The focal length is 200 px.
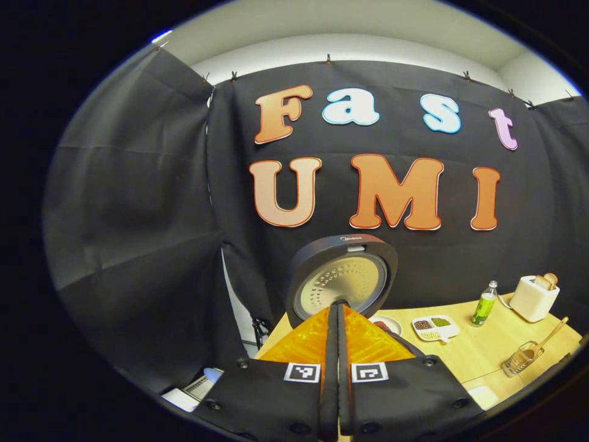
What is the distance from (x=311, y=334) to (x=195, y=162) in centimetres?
94.0

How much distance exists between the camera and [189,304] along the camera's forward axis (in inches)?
26.38

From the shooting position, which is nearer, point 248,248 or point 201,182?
point 201,182

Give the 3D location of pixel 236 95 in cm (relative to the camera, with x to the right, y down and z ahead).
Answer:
(-35.9, -76.1, 83.2)

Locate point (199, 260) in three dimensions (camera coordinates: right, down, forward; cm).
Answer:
(-42.7, 19.0, 77.8)

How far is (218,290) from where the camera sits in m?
0.886

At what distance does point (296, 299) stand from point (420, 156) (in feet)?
2.296

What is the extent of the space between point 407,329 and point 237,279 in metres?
0.849

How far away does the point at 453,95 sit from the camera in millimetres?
489

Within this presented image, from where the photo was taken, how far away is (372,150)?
657 millimetres

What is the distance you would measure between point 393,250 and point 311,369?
0.316 metres

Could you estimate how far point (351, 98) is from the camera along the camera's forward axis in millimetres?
658

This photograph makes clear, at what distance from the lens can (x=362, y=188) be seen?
2.233 ft

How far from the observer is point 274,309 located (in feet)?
3.391

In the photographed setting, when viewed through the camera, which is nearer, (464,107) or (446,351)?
(446,351)

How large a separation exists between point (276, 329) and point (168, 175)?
0.784m

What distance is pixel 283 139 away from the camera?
77.1 cm

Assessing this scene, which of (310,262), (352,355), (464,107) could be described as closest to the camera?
(352,355)

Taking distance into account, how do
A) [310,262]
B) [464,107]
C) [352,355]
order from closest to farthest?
[352,355], [310,262], [464,107]

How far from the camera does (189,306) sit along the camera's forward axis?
0.670 metres

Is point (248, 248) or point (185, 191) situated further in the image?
point (248, 248)

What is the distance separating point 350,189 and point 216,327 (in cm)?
96.1

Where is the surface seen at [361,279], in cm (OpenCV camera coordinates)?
(13.0, 13.4, 35.8)
